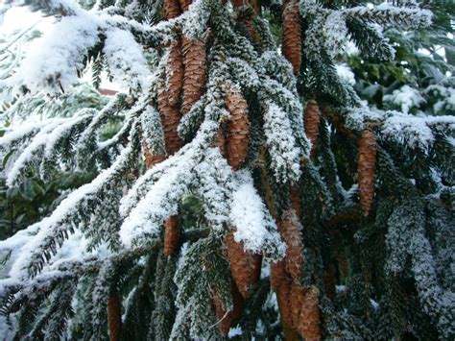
What's the additional depth of the hanging pine cone seen at (367, 168) compared with the surface at (280, 124)? (Unit: cm) Round it.
Answer: 15 cm.
From where this photo was taken, how far away is the surface at (274, 145)? (Unit: cm) Round it.
Answer: 61 cm.
From the camera, how far is the surface at (273, 124)? (Unit: cm) Round it.
Answer: 63 cm.
What is the direct line distance between the surface at (274, 145) and the hanging pine cone seen at (367, 168)? (Unit: cm) Round it.
Answer: 22 cm.
